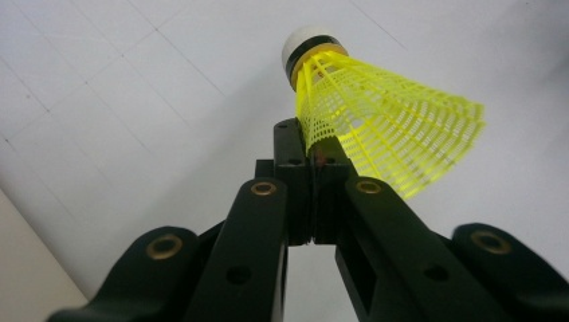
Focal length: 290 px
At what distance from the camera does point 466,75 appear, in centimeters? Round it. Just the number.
21

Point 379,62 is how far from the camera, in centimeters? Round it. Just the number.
21

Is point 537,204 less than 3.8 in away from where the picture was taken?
No.

